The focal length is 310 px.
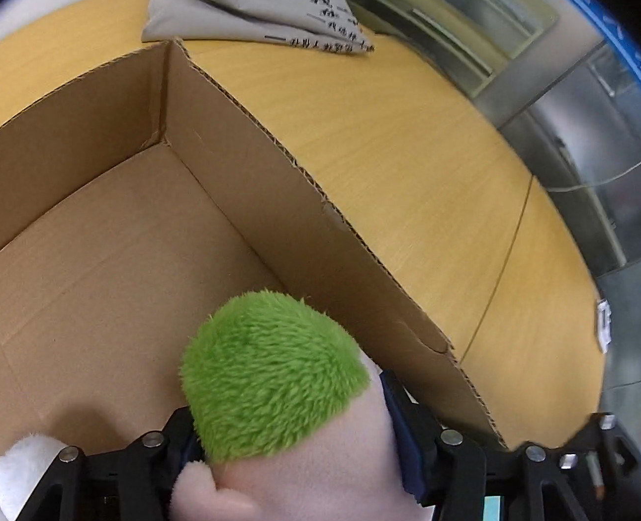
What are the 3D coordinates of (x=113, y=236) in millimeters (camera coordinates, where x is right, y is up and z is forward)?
(-122, 18, 152)

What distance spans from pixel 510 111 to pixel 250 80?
541 mm

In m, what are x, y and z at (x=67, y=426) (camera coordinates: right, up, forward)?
(-0.132, -0.082, 0.100)

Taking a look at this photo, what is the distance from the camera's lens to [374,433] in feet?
0.260

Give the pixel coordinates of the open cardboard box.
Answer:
(248, 153)

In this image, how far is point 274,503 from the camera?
2.55 inches

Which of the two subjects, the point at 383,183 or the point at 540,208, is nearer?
the point at 383,183

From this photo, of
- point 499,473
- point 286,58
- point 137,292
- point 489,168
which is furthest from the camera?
point 489,168

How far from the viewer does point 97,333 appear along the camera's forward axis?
0.127 metres

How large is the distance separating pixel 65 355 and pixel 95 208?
9.3cm

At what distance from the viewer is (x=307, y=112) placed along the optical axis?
258mm

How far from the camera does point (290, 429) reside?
73 mm

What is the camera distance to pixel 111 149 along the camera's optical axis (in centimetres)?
15.9

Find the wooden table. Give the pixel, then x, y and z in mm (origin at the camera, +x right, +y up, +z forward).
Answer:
(397, 153), at (76, 107, 285)

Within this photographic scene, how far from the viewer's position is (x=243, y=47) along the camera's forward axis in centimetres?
27.5

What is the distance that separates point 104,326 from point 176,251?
0.199ft

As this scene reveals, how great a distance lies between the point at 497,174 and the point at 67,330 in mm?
496

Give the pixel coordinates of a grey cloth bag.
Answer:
[248, 9]

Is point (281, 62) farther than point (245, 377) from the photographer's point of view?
Yes

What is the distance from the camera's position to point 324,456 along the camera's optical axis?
72 mm
